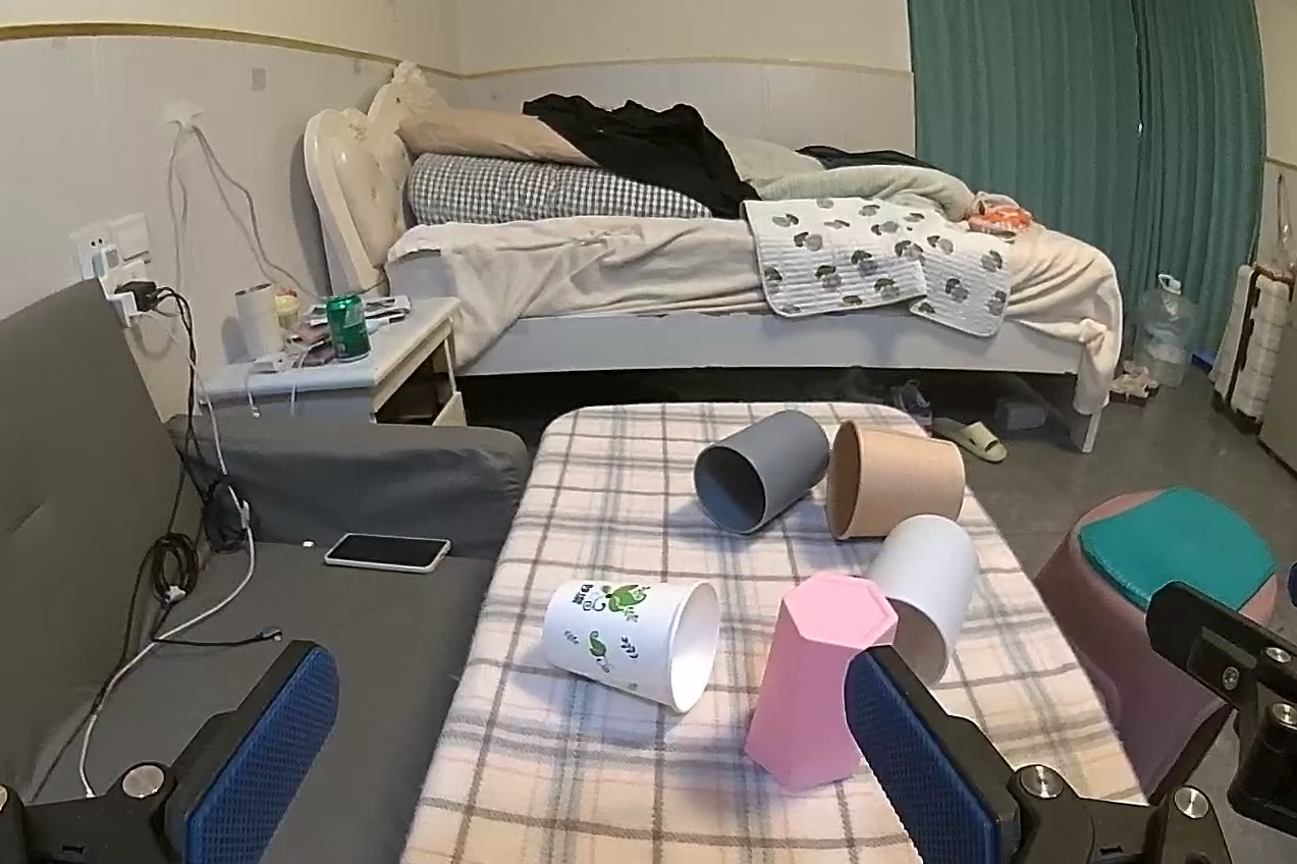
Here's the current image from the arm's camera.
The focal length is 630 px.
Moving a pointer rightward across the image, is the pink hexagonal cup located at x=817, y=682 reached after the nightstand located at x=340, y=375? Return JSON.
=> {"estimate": "yes"}
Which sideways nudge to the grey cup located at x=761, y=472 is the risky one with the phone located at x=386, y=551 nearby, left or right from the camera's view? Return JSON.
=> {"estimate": "left"}
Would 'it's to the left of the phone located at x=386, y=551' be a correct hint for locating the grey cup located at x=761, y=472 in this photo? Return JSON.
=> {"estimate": "no"}
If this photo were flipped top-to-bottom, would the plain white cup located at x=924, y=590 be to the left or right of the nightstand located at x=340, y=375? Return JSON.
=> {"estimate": "right"}
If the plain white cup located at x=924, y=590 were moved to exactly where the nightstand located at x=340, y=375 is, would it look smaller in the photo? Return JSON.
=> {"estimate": "yes"}
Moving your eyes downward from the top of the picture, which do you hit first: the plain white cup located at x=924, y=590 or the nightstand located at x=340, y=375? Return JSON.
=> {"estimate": "the nightstand"}
